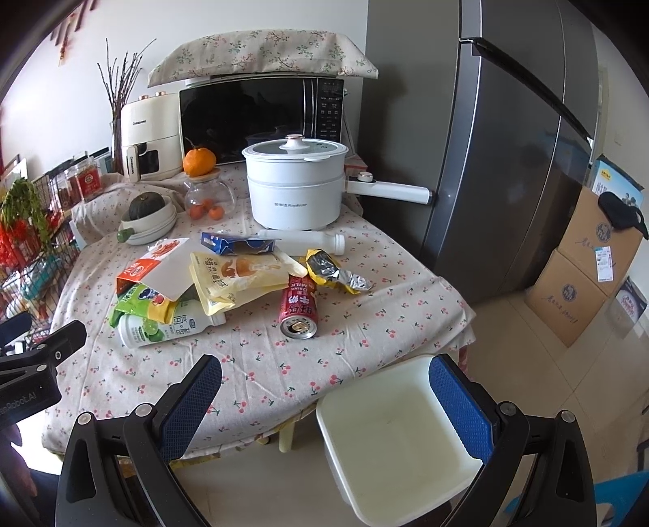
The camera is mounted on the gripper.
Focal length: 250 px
Can you confirm whether the red drink can at pixel (298, 311) is wider than 10 cm? (yes/no)
no
With the white bin at pixel (384, 447) as the reference, is the white pot at pixel (296, 176) down or up on screen?
up
In the image, to move the white bin at pixel (384, 447) to the grey fridge at pixel (481, 105), is the direction down or up?
up
